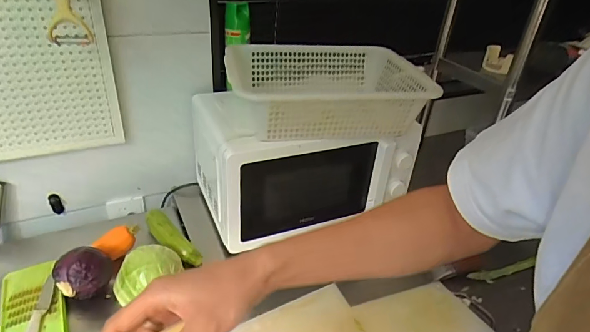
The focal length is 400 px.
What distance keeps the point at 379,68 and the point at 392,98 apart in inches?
11.25

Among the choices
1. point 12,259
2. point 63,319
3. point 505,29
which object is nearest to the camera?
point 63,319

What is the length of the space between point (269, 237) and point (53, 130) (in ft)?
1.563

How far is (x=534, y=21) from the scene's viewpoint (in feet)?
3.037

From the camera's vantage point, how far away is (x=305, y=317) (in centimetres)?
69.3

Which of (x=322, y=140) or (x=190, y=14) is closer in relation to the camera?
(x=322, y=140)

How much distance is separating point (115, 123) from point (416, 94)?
601 millimetres

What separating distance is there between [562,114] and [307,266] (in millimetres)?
241

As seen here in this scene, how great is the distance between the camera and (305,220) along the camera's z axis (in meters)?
0.855

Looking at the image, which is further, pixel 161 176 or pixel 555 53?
pixel 555 53

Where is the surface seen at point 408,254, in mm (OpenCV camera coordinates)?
(117, 92, 413)

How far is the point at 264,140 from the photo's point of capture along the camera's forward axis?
0.742 metres

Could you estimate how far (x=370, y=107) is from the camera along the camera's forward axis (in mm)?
712

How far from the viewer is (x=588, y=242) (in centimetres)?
27.0

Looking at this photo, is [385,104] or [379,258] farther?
[385,104]

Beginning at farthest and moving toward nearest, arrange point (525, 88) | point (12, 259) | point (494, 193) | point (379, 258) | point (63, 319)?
point (525, 88)
point (12, 259)
point (63, 319)
point (379, 258)
point (494, 193)

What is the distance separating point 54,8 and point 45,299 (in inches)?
19.35

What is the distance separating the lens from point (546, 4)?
909mm

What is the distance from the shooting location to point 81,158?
0.858 metres

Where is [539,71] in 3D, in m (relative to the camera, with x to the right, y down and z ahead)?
(0.655, -0.254, 1.077)

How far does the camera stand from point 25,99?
74.0cm

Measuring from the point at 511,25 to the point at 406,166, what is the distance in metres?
0.720

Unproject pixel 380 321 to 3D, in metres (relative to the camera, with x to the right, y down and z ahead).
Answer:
(0.153, 0.277, 0.717)
